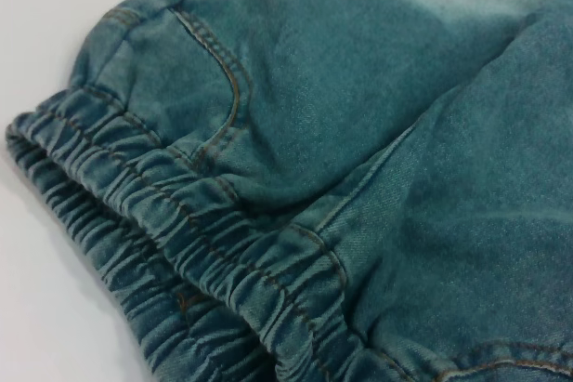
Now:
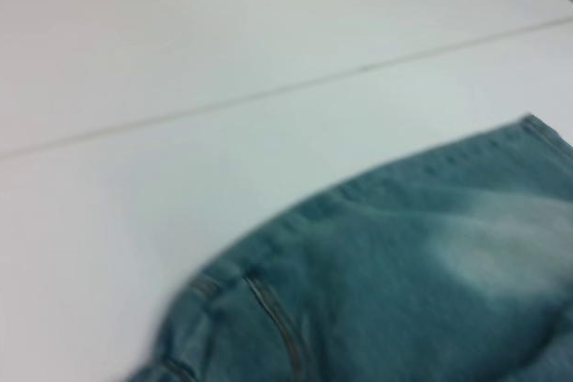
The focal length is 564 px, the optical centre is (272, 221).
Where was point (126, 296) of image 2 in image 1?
[33, 35]
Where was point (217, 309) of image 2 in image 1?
[141, 38]
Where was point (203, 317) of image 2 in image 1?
[124, 45]
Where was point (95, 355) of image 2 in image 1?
[2, 90]
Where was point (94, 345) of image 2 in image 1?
[0, 81]
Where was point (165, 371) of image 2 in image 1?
[82, 93]
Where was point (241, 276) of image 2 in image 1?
[167, 8]
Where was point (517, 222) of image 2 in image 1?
out of view
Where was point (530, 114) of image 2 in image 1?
out of view
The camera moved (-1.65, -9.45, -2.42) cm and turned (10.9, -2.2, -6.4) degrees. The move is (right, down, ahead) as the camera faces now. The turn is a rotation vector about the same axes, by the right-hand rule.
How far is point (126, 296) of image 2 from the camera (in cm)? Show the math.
Same point in image 1: (33, 35)
Lens distortion: small
Corrected for the turn = (33, 35) rotated by (-10.9, 2.2, 6.4) degrees = (83, 127)
Shift in y = 127 − 296 = -169 px
Pixels from centre = 127 − 221 = -94 px
Depth = (focal length × move down − pixels from centre × move ahead) / shift = (564 × (-9.45) − (-94) × (-2.42)) / (-169) = (-5329.8 − 227.48) / (-169) = -5557.28 / (-169) = 32.9 cm
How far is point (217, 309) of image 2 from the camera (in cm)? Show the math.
Same point in image 1: (141, 38)
Lens distortion: small
Corrected for the turn = (141, 38) rotated by (-10.9, 2.2, 6.4) degrees = (183, 140)
Shift in y = 140 − 309 = -169 px
Pixels from centre = 140 − 221 = -81 px
Depth = (focal length × move down − pixels from centre × move ahead) / shift = (564 × (-9.45) − (-81) × (-2.42)) / (-169) = (-5329.8 − 196.02) / (-169) = -5525.82 / (-169) = 32.7 cm
